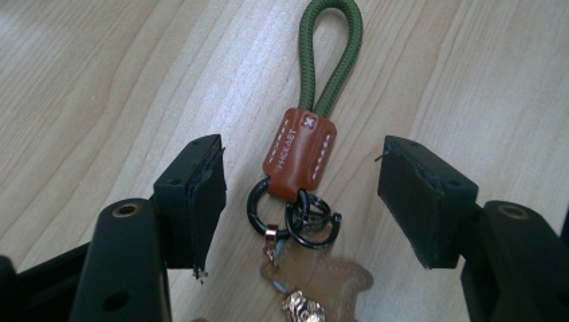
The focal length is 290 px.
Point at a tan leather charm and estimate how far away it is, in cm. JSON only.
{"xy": [302, 144], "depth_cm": 12.9}
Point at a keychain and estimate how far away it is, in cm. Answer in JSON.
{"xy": [321, 281], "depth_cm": 12.9}
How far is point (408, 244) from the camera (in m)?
0.137
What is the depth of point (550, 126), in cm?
15.3
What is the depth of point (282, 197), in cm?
13.0
